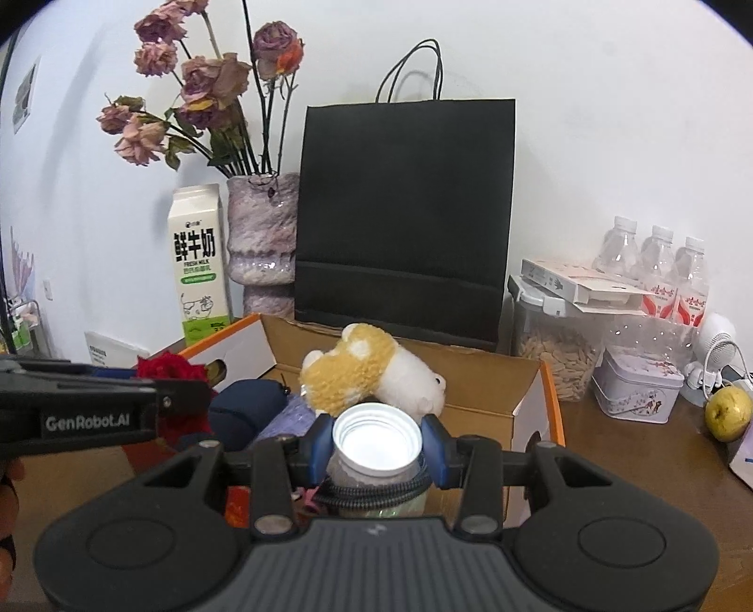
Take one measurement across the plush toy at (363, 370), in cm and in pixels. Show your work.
Real span ≈ 12.7 cm
Endpoints: (302, 366), (439, 375)
Span in the image = √((439 − 302)² + (375 − 366)²) = 137 px
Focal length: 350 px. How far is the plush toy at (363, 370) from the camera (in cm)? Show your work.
Distance from the camera = focal length × real span ÷ span in the image = 350 × 12.7 ÷ 137 = 32.4 cm
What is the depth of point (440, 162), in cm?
32.6
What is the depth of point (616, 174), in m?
0.35
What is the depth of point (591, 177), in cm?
36.5
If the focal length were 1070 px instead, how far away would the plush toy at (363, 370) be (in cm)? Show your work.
Distance from the camera = focal length × real span ÷ span in the image = 1070 × 12.7 ÷ 137 = 99.2 cm
